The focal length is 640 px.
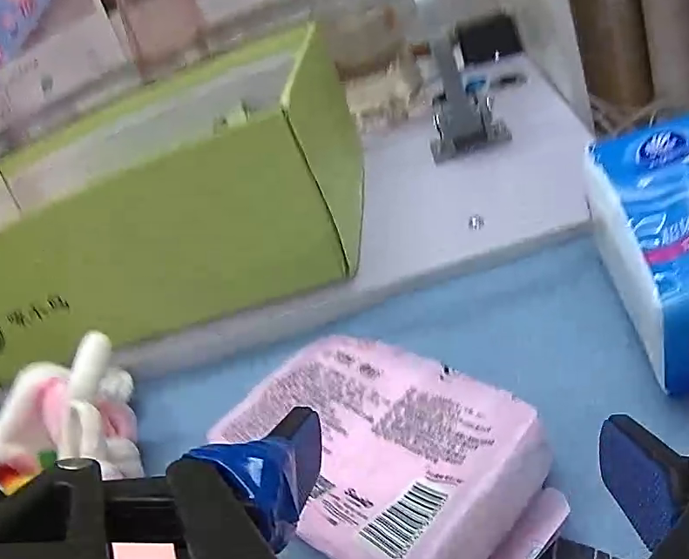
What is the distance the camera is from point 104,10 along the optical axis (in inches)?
19.89

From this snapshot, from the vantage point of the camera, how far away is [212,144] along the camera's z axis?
0.270 metres

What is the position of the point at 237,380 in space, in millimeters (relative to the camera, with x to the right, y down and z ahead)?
(-52, 48, 305)

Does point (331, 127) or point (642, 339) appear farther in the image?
point (331, 127)

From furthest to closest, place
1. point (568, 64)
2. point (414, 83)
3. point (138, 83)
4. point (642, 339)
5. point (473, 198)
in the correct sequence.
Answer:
point (138, 83) > point (414, 83) > point (568, 64) > point (473, 198) > point (642, 339)

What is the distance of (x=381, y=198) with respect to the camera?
14.35 inches

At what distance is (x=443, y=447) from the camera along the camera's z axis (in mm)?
193

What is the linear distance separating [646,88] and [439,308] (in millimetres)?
372

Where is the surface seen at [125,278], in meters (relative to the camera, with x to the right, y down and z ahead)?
(-0.110, 0.000, 0.313)

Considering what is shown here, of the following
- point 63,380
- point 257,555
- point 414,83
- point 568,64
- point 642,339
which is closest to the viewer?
point 257,555

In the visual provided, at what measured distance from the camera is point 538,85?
41.3 cm

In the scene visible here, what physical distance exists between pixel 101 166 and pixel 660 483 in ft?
1.431

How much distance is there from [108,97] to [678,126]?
417 millimetres

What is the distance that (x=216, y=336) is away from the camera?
32.0cm

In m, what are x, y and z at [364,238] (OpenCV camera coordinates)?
(0.010, -0.021, 0.337)

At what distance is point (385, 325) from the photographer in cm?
29.2

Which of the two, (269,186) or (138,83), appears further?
(138,83)

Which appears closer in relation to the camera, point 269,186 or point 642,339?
point 642,339

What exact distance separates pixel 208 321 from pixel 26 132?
280 millimetres

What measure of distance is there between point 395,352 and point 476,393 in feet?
0.142

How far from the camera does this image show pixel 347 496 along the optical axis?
19.4 cm

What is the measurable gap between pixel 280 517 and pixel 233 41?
408 mm

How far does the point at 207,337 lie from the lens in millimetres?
321
